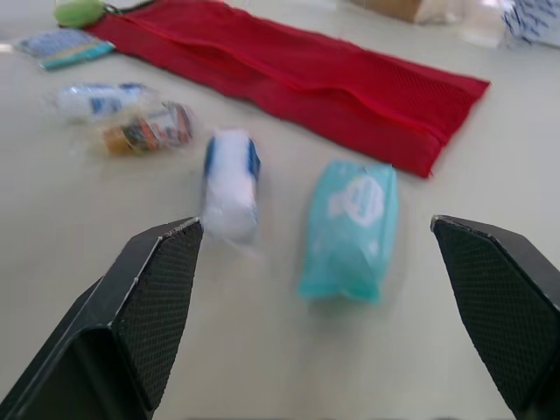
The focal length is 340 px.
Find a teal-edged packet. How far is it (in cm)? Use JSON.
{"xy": [57, 48], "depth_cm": 37.6}
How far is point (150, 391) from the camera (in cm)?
6.5
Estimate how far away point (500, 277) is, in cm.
7.1
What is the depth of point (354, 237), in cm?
17.1
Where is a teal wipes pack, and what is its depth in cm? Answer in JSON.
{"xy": [354, 205], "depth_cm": 18.9}
